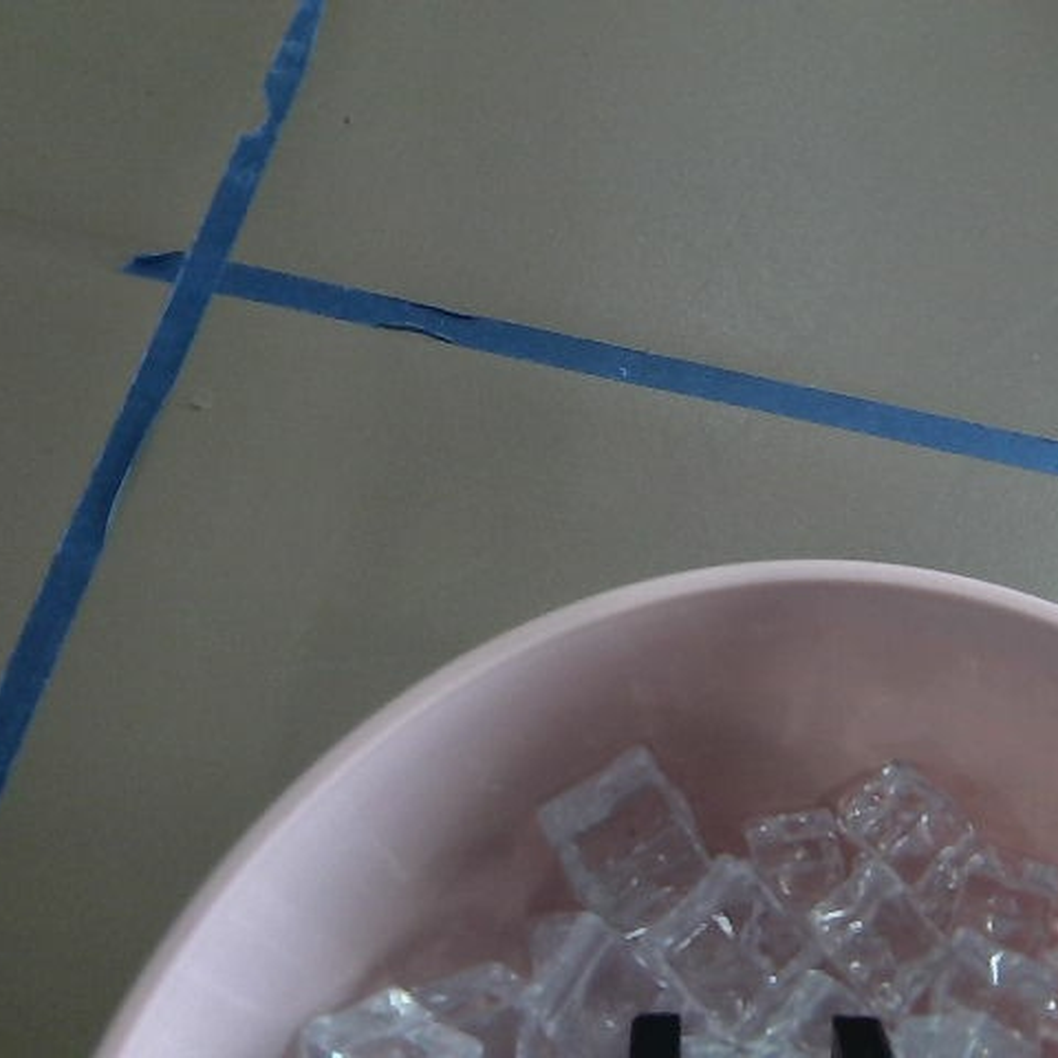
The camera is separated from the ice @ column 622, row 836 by 192 mm.
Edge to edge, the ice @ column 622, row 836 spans 27 mm.
